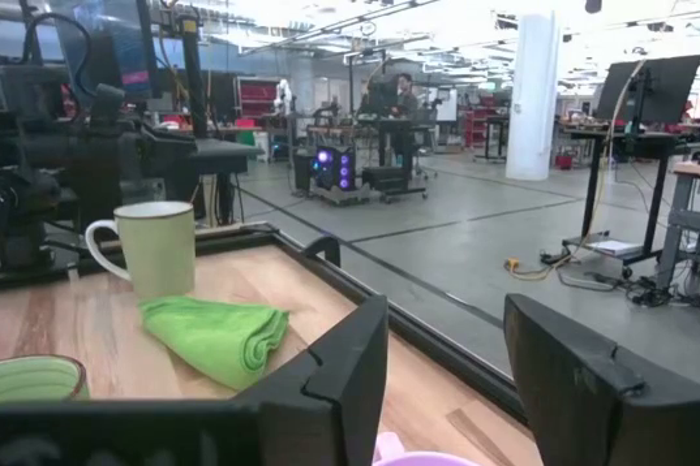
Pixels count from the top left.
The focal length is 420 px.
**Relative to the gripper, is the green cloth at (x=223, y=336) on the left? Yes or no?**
yes

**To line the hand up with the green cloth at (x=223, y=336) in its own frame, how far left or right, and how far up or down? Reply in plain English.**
The in-plane displacement from the gripper axis to the green cloth at (x=223, y=336) amounts to 19.2 centimeters left and 18.6 centimeters down.

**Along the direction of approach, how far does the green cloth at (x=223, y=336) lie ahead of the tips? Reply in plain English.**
The approach-axis offset between the TCP and the green cloth at (x=223, y=336) is 26.2 centimeters.

